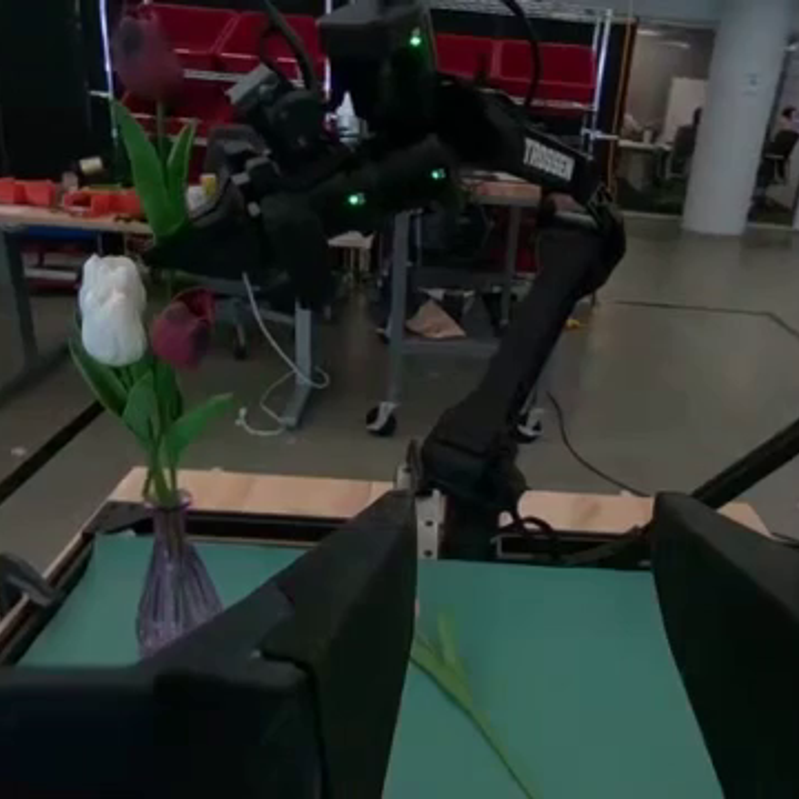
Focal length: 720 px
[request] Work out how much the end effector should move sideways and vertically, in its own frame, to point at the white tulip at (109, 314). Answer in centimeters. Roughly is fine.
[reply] left: 23 / down: 4
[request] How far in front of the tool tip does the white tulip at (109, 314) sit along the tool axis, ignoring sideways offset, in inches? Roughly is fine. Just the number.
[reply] 12
